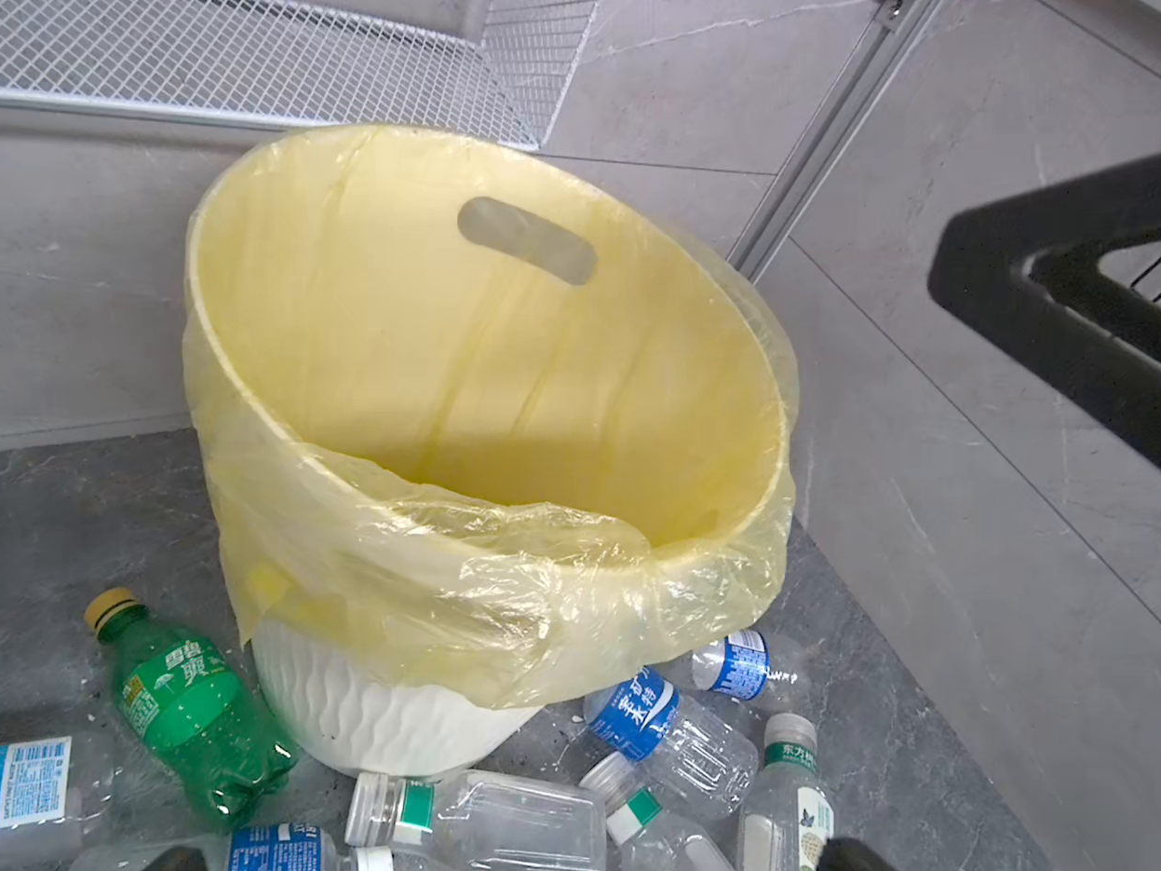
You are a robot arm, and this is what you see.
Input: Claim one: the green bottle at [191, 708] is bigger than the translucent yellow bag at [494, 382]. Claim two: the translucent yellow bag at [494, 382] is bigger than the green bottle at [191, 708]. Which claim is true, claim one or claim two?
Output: claim two
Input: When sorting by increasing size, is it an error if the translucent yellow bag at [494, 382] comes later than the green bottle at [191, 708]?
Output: no
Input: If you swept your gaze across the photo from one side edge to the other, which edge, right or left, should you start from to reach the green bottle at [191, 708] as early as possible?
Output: left
